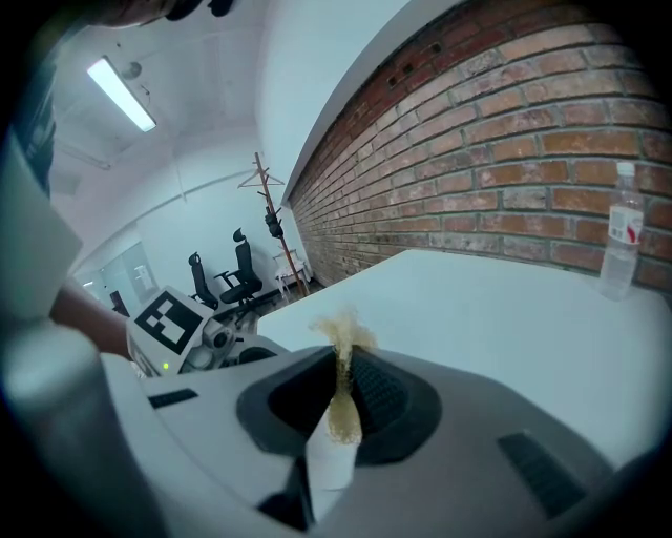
[request] Could you check which is nearer to the camera, the surface at (291, 235) or the surface at (342, 369)? Use a full sentence.
[reply] Measured from the camera, the closer of the surface at (291, 235) and the surface at (342, 369) is the surface at (342, 369).
[request] Give the depth of the sponge near (341, 383) relative to the camera. Use a full sentence.
[reply] The distance between the camera and the sponge near (341, 383) comes out to 0.094 m.
[request] If I drew a straight line from the surface at (307, 212) to the sponge near (341, 383), how long would it be? Use a full sentence.
[reply] The surface at (307, 212) and the sponge near (341, 383) are 1.793 m apart.
[request] Depth of the surface at (386, 234) from the viewer? Use a full sentence.
[reply] The depth of the surface at (386, 234) is 0.719 m.
[request] What is the distance between the camera and the surface at (411, 243)? Use a full sentence.
[reply] The camera is separated from the surface at (411, 243) by 0.607 m.
